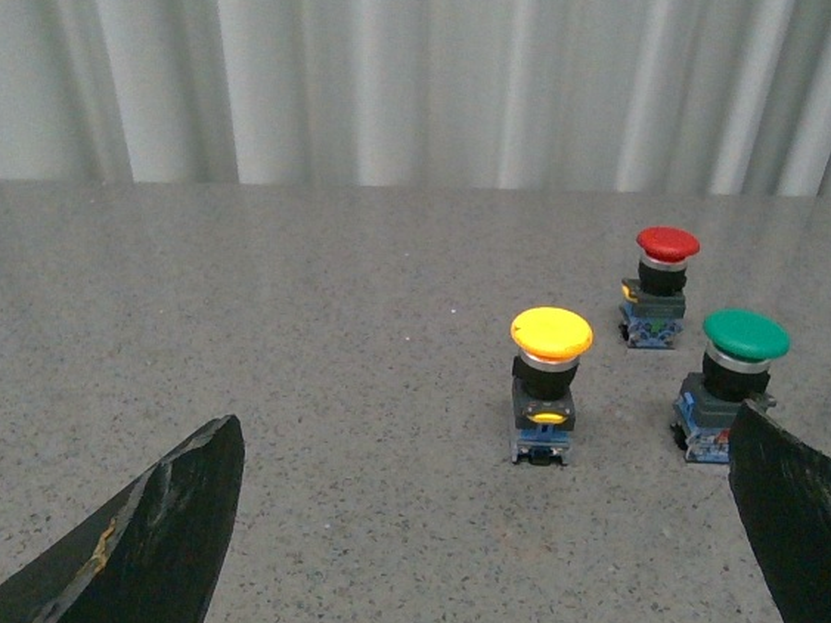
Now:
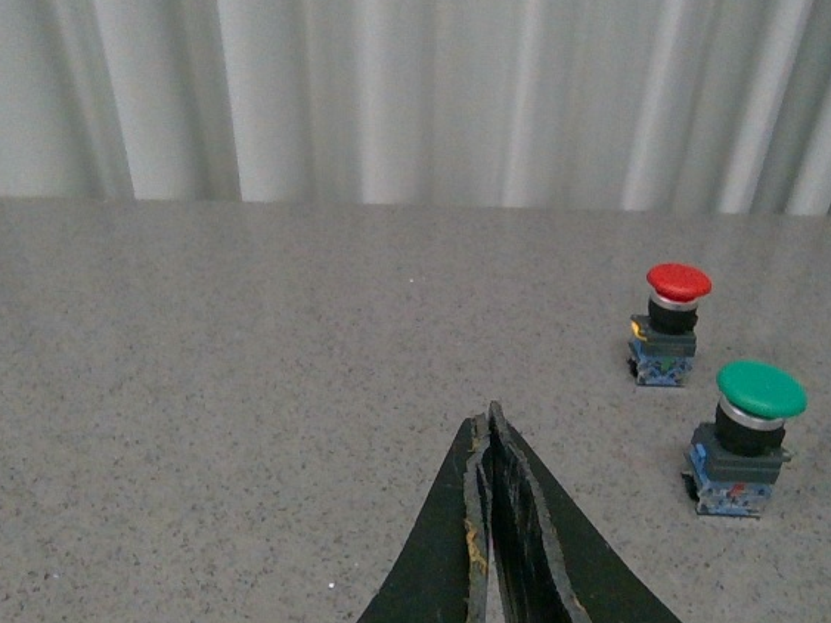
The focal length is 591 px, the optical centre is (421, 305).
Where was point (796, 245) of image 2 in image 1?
[786, 223]
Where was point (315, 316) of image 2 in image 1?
[311, 287]
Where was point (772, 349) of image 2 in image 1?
[761, 315]
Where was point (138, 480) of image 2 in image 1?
[137, 433]
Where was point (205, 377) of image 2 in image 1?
[203, 341]
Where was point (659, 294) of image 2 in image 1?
[648, 255]
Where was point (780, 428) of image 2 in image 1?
[764, 372]
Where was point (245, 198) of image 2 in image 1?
[243, 181]
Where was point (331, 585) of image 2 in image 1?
[327, 525]
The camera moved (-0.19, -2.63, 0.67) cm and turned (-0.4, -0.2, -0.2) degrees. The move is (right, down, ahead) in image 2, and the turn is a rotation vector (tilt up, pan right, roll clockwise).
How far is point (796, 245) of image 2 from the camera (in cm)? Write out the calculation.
Same point in image 1: (786, 223)
Lens distortion: small
Without the rotation = (786, 223) rotated by (0.4, 0.2, 0.2) degrees = (790, 220)
Shift in y = 220 - 245 = -25 px
Pixels from centre = 220 - 305 = -85 px
Depth = (focal length * move down - pixels from centre * move ahead) / shift = (591 * (-2.63) - (-85) * 0.67) / (-25) = (-1554.33 - (-56.95)) / (-25) = -1497.38 / (-25) = 59.9 cm
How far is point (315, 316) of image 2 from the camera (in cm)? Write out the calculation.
Same point in image 1: (311, 287)
Lens distortion: small
Without the rotation = (311, 287) rotated by (0.4, 0.2, 0.2) degrees = (313, 283)
Shift in y = 283 - 316 = -33 px
Pixels from centre = 283 - 305 = -22 px
Depth = (focal length * move down - pixels from centre * move ahead) / shift = (591 * (-2.63) - (-22) * 0.67) / (-33) = (-1554.33 - (-14.74)) / (-33) = -1539.59 / (-33) = 46.7 cm
